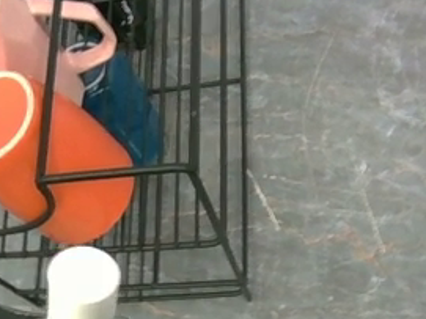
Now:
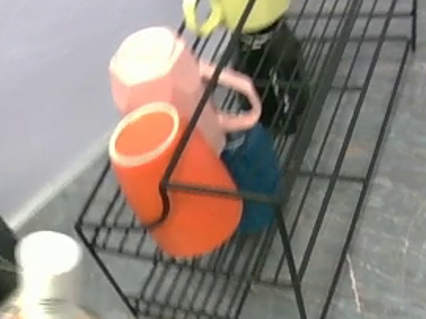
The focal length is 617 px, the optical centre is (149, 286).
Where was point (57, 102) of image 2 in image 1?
out of view
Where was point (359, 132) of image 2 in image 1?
[217, 25]
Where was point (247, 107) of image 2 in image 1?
[97, 36]
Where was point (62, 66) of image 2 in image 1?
out of view
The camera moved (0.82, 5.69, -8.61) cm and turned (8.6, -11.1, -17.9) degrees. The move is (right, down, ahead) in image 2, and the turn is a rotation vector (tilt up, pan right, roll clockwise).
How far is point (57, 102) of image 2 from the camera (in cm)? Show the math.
Same point in image 1: out of view, so can't triangulate
Depth by eye ≈ 81.1 cm
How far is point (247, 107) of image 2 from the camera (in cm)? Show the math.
Same point in image 1: (97, 36)
Lens distortion: small
With the camera's turn undone = (97, 36) rotated by (-8.6, 11.1, 17.9) degrees = (278, 149)
Parallax in y = 149 − 107 = 42 px
Pixels from centre = 149 − 286 = -137 px
Depth = (focal length × move down − pixels from centre × move ahead) / parallax = (617 × 5.69 − (-137) × (-8.61)) / 42 = (3510.73 − 1179.57) / 42 = 2331.16 / 42 = 55.5 cm
